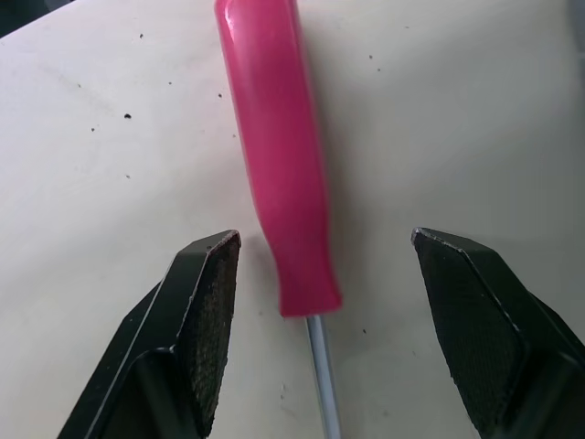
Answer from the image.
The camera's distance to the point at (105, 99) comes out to 11 centimetres.
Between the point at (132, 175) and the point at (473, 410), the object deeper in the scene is the point at (132, 175).
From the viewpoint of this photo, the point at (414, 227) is 11 centimetres away.
